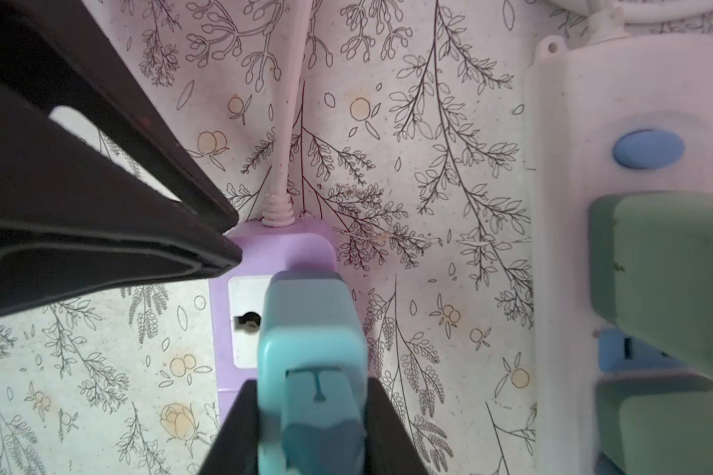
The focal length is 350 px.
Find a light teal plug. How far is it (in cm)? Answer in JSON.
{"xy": [310, 330], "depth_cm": 7.9}
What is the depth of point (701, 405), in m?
0.109
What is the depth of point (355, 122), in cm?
15.4
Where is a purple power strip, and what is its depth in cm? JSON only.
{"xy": [292, 246], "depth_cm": 12.9}
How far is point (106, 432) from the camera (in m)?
0.176
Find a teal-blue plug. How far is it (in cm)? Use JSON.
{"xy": [320, 417], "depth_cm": 6.8}
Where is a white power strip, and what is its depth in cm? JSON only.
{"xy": [610, 89], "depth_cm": 12.0}
